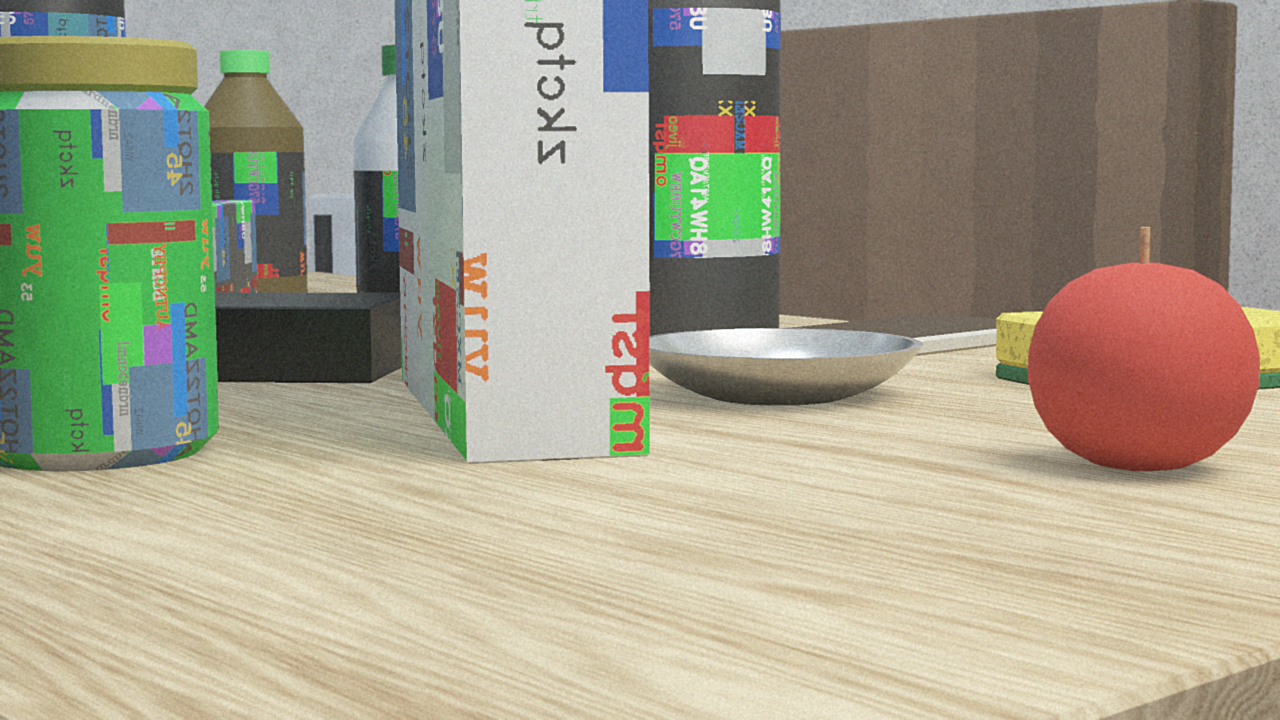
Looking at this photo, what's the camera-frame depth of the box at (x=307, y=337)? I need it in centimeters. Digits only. 70.9
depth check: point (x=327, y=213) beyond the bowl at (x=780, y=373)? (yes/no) Yes.
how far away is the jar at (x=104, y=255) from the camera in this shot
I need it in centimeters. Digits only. 50.6
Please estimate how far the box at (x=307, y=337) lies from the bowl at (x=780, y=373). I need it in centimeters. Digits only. 20.1
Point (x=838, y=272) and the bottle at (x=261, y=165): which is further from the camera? point (x=838, y=272)
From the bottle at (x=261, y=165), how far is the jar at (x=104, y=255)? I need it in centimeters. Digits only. 59.1
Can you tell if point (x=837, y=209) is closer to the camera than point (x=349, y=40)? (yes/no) Yes.
